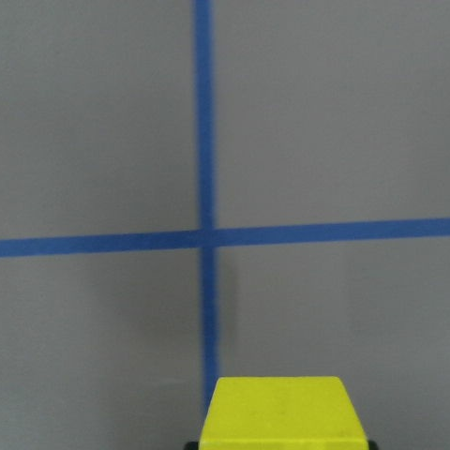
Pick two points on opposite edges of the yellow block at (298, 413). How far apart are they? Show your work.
Real size ≈ 5.0 cm
Edge pixels: (208, 413), (354, 413)
Size in pixels = 354 - 208 = 146 px
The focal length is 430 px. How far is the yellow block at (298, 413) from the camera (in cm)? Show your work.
Distance = focal length * real size / size in pixels = 430 * 5.0 / 146 = 14.7 cm
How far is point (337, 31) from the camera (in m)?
0.232
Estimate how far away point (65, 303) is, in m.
0.253
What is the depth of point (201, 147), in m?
0.241
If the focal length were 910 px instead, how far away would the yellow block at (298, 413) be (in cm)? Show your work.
Distance = focal length * real size / size in pixels = 910 * 5.0 / 146 = 31.2 cm
